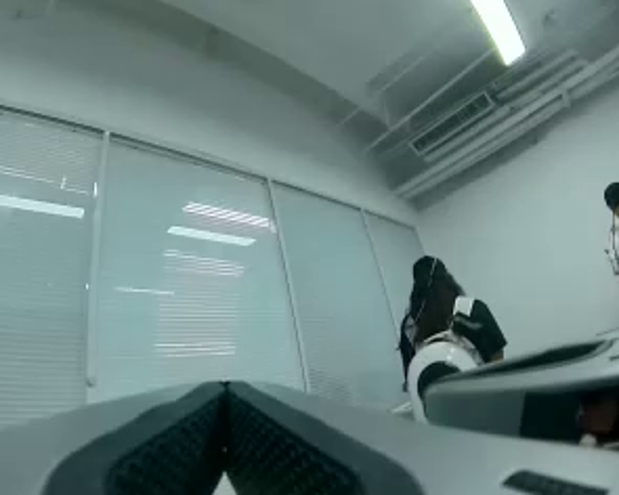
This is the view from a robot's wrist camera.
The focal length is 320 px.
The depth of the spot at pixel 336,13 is 195.0 cm.
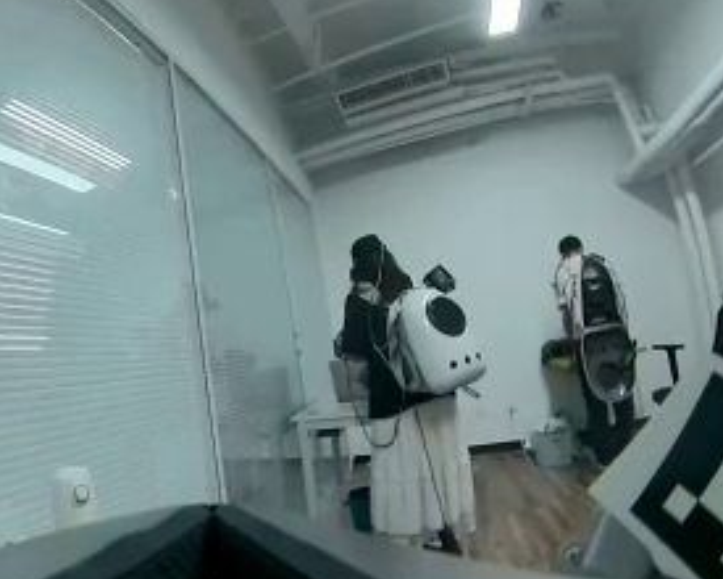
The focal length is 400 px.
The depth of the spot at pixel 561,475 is 286.3 cm.
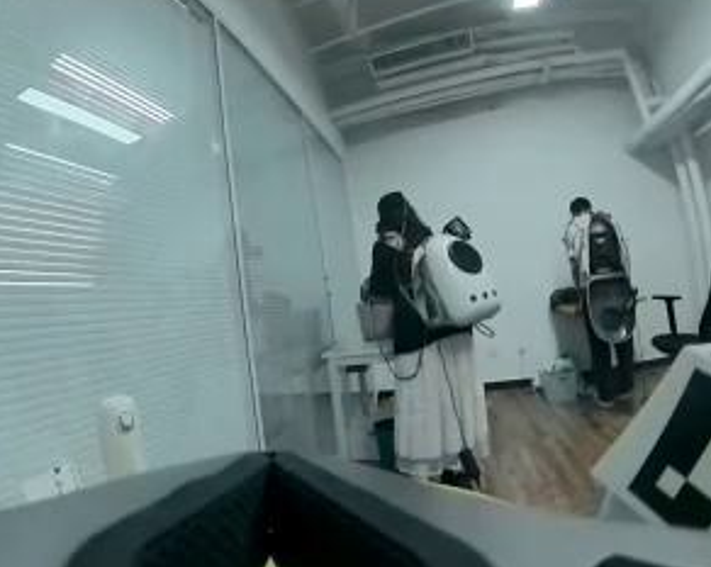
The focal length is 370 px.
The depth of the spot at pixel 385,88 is 309.5 cm.
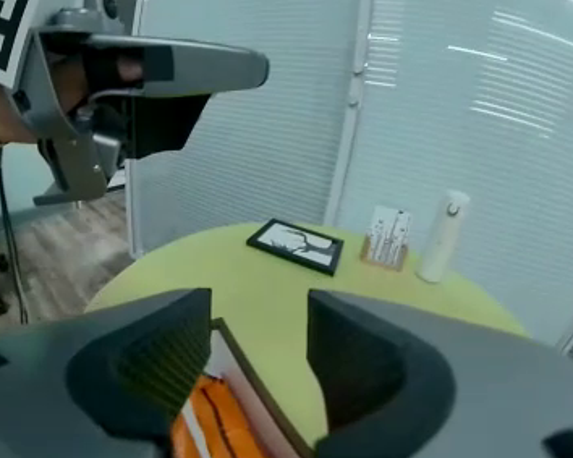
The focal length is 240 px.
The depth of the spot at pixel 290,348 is 32.2 cm.
